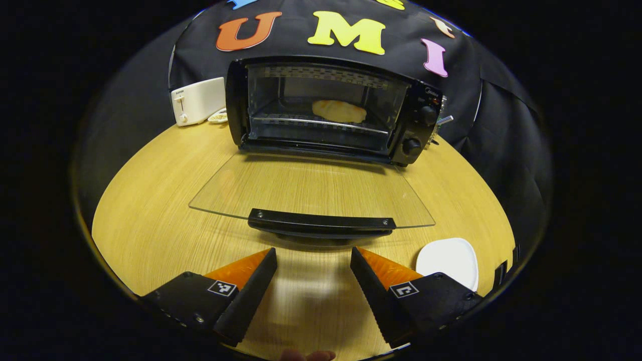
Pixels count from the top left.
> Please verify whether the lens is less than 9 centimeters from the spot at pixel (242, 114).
No.
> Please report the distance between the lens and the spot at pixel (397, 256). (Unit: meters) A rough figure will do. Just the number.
0.14
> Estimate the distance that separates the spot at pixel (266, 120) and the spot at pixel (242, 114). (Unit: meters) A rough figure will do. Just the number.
0.04
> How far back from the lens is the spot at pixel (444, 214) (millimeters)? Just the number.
197
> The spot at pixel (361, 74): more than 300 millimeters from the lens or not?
No.
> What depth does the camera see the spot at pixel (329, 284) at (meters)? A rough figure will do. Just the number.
0.12
